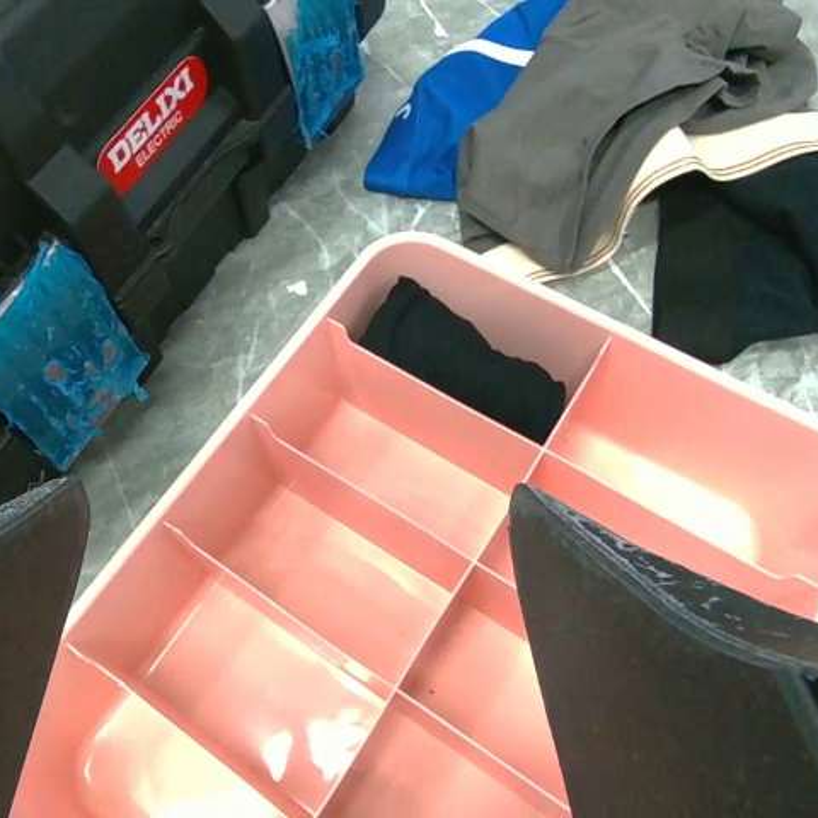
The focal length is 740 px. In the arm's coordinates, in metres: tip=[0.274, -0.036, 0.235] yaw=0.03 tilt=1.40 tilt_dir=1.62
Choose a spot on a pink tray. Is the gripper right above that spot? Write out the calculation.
Pink tray: at (293, 673)
Going straight down, the gripper lands at: (351, 684)
Gap right in the picture ≈ -0.027 m
Gap up in the picture ≈ 0.005 m
Picture right, in the arm's axes = (cos(yaw), sin(yaw)) = (cos(0.03), sin(0.03)) = (1.000, 0.030)
Picture up, in the arm's axes = (-sin(yaw), cos(yaw)) = (-0.030, 1.000)
Move = gap right × picture right + gap up × picture up = -0.027 × (1.000, 0.030) + 0.005 × (-0.030, 1.000) = (-0.027, 0.004) m
New position = tip + move = (0.274, -0.036) + (-0.027, 0.004) = (0.247, -0.032) m
Length of the move = √((-0.027)² + 0.004²) = 0.027 m
Lined up (within 0.02 m)? 0.027 ≥ 0.02, so no
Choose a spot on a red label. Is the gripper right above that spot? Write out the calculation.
Red label: at (169, 109)
Going straight down, the gripper lands at: (351, 684)
Gap right in the picture ≈ -0.072 m
Gap up in the picture ≈ 0.216 m
Picture right, in the arm's axes = (cos(yaw), sin(yaw)) = (cos(0.03), sin(0.03)) = (1.000, 0.030)
Picture up, in the arm's axes = (-sin(yaw), cos(yaw)) = (-0.030, 1.000)
Move = gap right × picture right + gap up × picture up = -0.072 × (1.000, 0.030) + 0.216 × (-0.030, 1.000) = (-0.078, 0.214) m
New position = tip + move = (0.274, -0.036) + (-0.078, 0.214) = (0.196, 0.178) m
Length of the move = √((-0.078)² + 0.214²) = 0.228 m
Lined up (within 0.02 m)? 0.228 ≥ 0.02, so no
